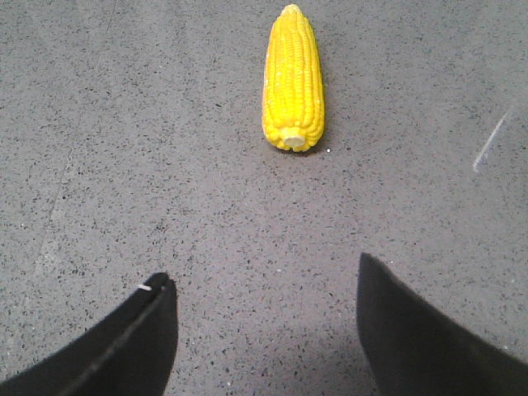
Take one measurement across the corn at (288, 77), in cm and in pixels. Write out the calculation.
Actual span ≈ 4.8 cm
Edge pixels: (264, 77), (321, 77)
Apparent span = 321 - 264 = 57 px
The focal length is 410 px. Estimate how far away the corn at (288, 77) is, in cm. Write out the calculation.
Distance = focal length * actual span / apparent span = 410 * 4.8 / 57 = 34.5 cm
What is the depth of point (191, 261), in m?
0.290
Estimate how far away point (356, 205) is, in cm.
31.7
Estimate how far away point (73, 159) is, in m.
0.342
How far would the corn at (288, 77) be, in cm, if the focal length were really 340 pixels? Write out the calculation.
Distance = focal length * actual span / apparent span = 340 * 4.8 / 57 = 28.6 cm
